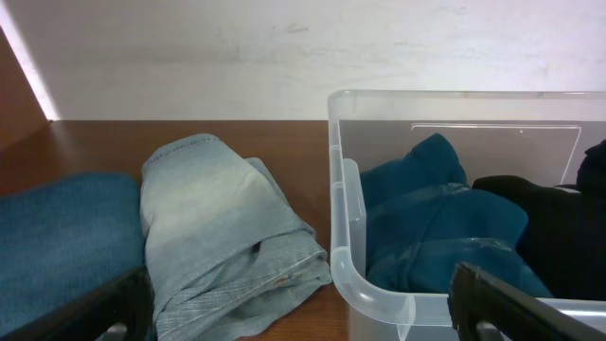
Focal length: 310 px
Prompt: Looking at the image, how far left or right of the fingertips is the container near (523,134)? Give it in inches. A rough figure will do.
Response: right: 10

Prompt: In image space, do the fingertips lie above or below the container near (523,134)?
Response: Below.

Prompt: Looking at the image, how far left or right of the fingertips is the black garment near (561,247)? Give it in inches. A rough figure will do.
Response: right: 8

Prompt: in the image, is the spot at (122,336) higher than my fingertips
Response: No.

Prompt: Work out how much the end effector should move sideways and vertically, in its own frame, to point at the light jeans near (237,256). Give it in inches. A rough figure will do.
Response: left: 2 and down: 4

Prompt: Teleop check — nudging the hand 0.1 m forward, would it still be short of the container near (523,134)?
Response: Yes.

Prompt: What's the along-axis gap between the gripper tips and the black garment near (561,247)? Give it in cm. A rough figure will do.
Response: 12

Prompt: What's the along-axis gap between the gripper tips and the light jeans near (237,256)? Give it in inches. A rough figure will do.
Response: 5

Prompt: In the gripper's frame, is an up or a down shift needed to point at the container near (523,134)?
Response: down

